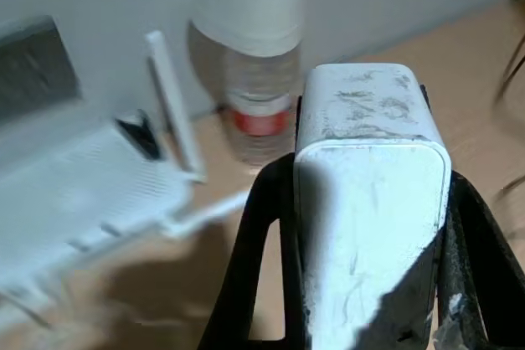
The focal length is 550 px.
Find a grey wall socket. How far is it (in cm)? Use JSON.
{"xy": [10, 71], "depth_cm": 46.6}
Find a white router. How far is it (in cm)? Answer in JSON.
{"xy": [65, 200], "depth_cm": 54.4}
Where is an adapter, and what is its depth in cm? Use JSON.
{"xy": [370, 229], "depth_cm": 10.9}
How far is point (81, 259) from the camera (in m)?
0.53
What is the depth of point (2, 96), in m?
0.48
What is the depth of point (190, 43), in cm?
55.4
